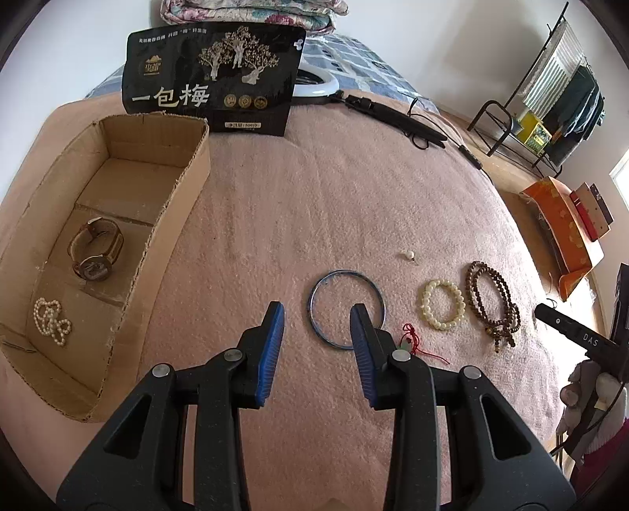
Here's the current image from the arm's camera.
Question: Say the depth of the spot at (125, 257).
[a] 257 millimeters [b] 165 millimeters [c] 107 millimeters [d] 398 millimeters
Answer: b

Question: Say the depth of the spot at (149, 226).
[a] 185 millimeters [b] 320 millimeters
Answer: a

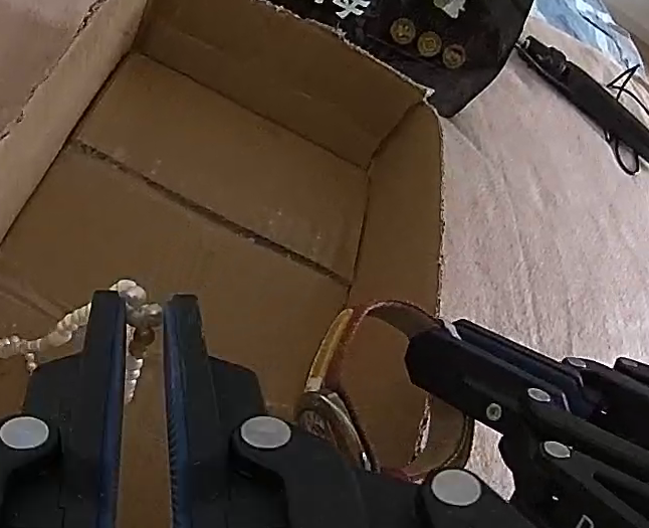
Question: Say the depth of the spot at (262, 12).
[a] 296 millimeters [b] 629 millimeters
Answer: a

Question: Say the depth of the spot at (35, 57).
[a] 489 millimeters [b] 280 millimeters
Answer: b

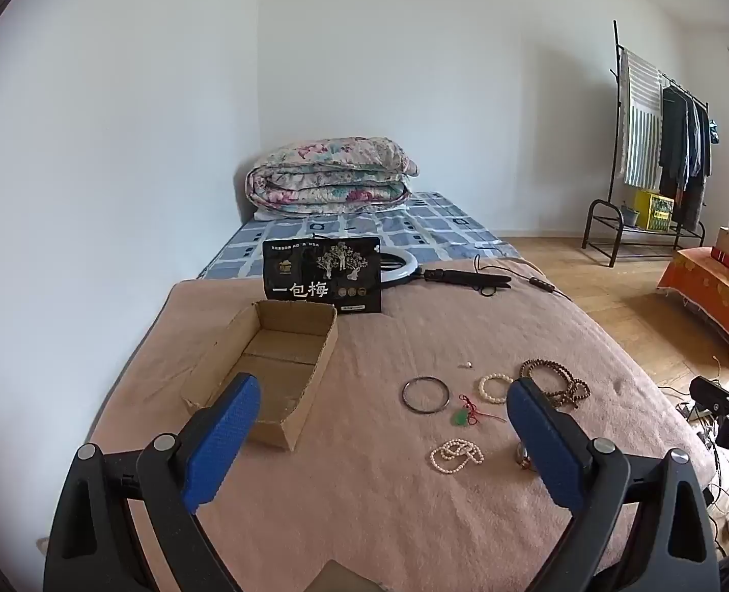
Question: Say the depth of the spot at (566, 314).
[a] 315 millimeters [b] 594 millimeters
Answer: b

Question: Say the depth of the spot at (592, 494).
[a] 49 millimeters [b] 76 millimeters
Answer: a

